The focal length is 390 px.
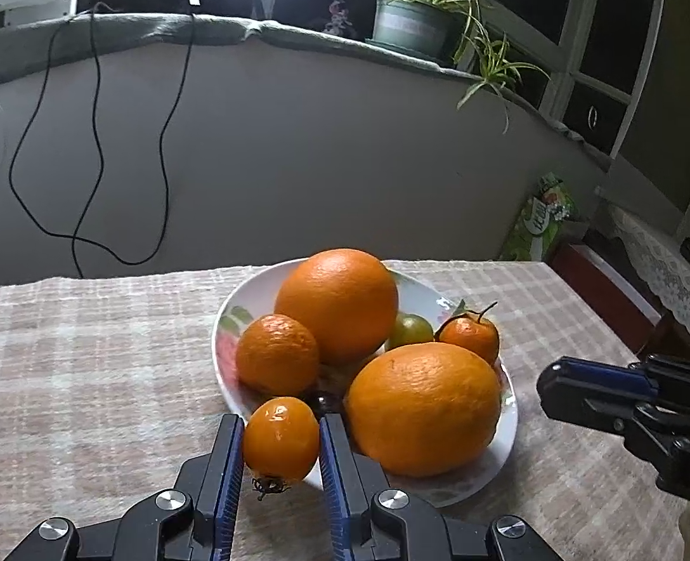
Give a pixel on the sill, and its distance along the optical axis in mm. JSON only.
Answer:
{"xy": [162, 28], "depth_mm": 358}

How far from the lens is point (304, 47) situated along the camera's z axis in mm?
465

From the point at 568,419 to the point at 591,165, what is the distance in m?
1.103

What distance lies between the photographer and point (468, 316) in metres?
0.227

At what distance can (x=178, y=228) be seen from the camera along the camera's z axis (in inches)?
21.24

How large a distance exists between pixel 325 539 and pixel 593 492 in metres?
0.197

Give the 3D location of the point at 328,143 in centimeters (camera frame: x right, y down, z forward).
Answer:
(-2.0, -21.0, 57.4)

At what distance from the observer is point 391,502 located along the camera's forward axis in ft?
0.245

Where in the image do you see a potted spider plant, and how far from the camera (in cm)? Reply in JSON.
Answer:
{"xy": [409, 11], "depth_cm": 55.0}

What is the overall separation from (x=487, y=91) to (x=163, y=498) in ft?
2.536

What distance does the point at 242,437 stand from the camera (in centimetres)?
10.7

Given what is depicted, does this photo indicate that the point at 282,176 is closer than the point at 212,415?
No

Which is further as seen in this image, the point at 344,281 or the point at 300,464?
the point at 344,281

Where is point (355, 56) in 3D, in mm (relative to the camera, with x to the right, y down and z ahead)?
(27, -328, 505)

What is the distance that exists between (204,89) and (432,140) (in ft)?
1.306

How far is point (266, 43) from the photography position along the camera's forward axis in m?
0.438

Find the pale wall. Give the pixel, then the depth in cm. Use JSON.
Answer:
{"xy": [289, 157], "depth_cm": 55.8}

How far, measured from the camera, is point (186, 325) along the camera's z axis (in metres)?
0.230

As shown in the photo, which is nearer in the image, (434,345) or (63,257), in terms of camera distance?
(434,345)

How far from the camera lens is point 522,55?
1.535 m
